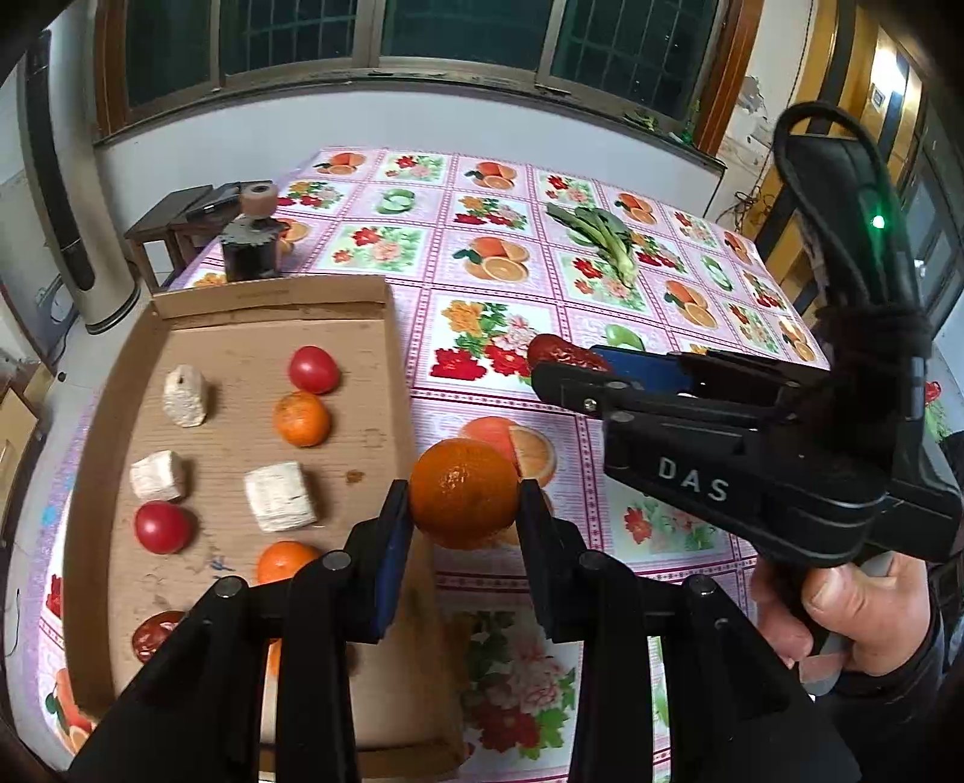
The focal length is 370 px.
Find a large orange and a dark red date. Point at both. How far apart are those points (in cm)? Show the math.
Large orange: at (463, 488), depth ≈ 10.5 cm
Dark red date: at (547, 346), depth ≈ 16.6 cm
Difference in the image plane ≈ 6.2 cm
Depth difference = 16.6 - 10.5 = 6.1 cm
Total distance = sqrt(difference in the image plane^2 + depth difference^2) = sqrt(6.2^2 + 6.1^2) = 8.7 cm
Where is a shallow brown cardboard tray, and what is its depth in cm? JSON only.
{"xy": [239, 332], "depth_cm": 25.2}
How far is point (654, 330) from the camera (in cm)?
33.6
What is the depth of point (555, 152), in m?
1.081
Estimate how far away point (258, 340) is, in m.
0.251
